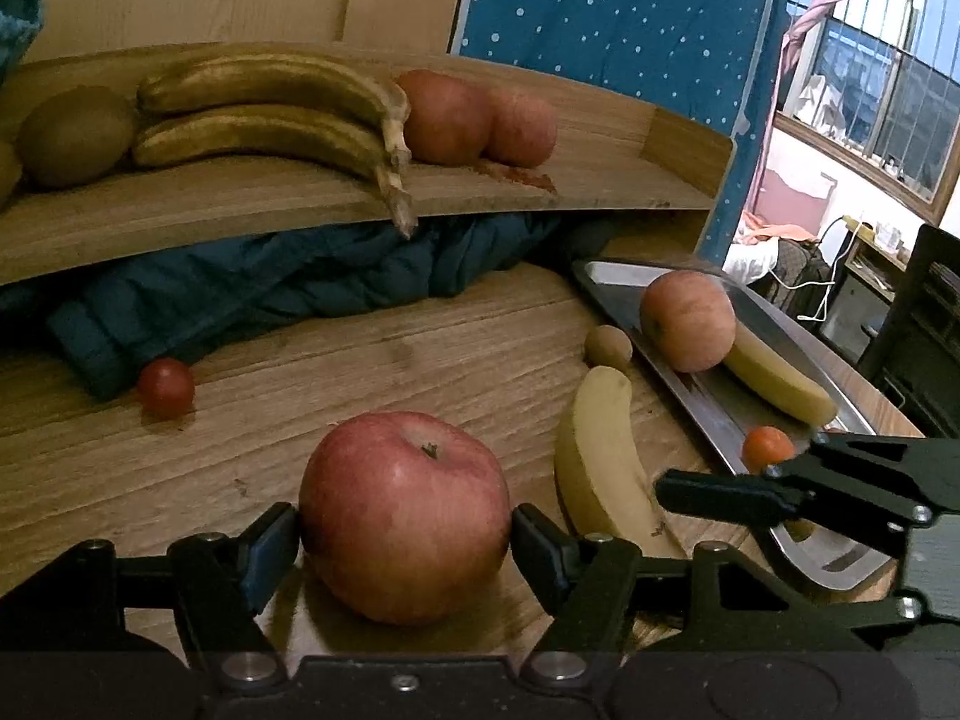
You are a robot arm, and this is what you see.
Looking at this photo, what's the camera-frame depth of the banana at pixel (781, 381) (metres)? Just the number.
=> 0.286
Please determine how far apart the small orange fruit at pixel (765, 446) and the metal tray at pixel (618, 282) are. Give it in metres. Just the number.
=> 0.199
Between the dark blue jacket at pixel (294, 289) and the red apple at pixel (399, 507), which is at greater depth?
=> dark blue jacket
